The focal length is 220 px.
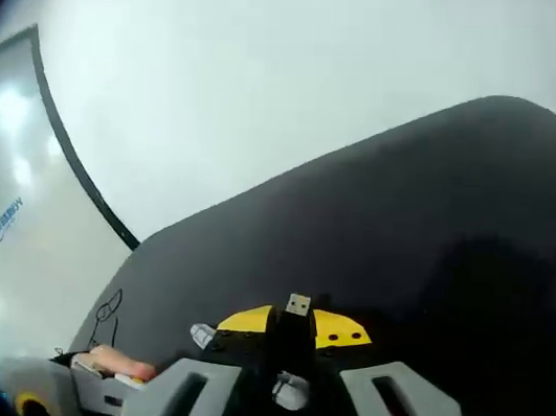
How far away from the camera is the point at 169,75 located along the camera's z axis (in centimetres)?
34.9

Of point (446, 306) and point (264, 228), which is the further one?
point (264, 228)

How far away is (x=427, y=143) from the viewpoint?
204 millimetres

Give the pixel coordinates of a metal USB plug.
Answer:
(298, 302)

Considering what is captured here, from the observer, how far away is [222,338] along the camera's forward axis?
75 millimetres

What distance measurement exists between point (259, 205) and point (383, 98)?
25.4cm

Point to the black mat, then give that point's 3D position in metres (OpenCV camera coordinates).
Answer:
[402, 218], at (0.094, 0.008, 0.148)

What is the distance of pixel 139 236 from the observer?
805 mm

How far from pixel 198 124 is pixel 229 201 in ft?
0.567

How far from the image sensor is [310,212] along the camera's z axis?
0.235m

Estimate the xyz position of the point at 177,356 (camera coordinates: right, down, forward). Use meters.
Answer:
(-0.098, 0.139, 0.157)

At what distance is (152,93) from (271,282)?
468 mm

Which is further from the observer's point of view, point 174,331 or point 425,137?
point 425,137

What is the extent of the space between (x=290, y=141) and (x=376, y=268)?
11.37 inches

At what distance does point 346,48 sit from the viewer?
0.816 ft

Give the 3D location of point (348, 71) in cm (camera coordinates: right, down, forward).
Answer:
(10.0, -20.4, 27.0)

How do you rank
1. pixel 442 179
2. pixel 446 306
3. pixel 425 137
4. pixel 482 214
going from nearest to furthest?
1. pixel 446 306
2. pixel 482 214
3. pixel 442 179
4. pixel 425 137

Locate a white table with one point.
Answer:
[276,62]

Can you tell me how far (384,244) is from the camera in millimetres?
140

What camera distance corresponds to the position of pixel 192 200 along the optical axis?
1.770 ft
